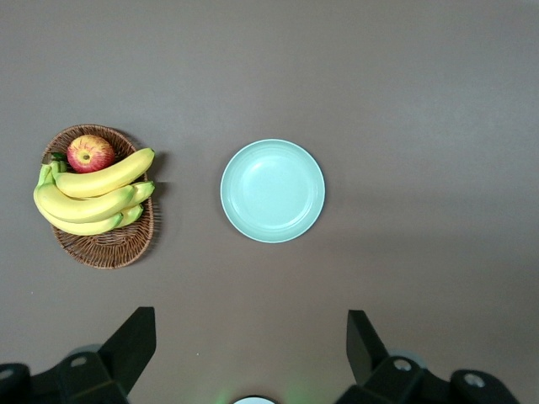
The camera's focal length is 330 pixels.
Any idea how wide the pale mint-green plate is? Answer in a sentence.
The real width of the pale mint-green plate is roughly 201 millimetres.
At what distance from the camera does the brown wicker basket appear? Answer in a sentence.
The camera is separated from the brown wicker basket by 657 millimetres.
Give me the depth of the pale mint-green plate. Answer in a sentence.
The range from the camera to the pale mint-green plate is 641 millimetres.
